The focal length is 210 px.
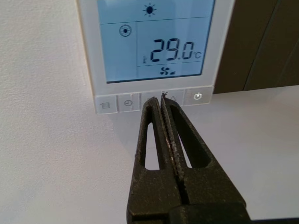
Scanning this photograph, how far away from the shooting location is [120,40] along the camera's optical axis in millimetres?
123

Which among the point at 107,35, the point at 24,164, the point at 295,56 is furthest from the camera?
the point at 24,164

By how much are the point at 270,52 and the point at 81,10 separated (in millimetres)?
130

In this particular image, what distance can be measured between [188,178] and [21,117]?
14.1 centimetres

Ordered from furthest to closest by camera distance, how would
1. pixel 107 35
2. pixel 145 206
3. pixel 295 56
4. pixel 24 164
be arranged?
pixel 24 164
pixel 295 56
pixel 107 35
pixel 145 206

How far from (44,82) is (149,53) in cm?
7.8

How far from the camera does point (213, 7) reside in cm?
12.1

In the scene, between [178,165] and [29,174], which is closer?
[178,165]

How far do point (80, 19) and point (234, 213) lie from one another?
0.11 m

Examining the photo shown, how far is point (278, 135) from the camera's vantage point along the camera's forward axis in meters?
0.23

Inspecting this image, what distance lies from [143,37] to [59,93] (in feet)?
0.25

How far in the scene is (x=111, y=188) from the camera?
0.23 metres

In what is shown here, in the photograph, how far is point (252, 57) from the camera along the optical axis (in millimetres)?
155

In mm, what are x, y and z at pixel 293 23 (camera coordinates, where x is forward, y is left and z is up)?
(146, -93, 57)

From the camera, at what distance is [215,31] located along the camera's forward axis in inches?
5.13

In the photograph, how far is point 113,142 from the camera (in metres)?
0.19

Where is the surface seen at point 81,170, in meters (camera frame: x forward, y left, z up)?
(0.207, 0.069, -0.059)

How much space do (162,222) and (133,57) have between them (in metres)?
0.10

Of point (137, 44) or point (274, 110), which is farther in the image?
point (274, 110)

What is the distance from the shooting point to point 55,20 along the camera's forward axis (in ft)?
0.41

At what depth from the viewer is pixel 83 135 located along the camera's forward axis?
7.14 inches

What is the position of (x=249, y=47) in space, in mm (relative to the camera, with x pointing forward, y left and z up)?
(150, -67, 43)
